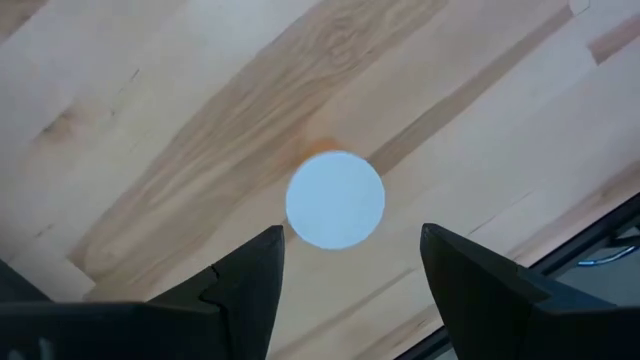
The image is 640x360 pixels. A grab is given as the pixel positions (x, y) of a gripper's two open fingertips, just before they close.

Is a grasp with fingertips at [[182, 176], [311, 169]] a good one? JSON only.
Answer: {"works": false, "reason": "finger_hits_object"}

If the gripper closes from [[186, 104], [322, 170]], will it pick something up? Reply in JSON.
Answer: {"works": false, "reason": "finger_hits_object"}

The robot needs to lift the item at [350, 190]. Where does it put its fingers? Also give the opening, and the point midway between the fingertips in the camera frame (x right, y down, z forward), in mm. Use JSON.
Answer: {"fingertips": [[269, 204], [388, 165]], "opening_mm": 66, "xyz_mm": [3, 1, 171]}

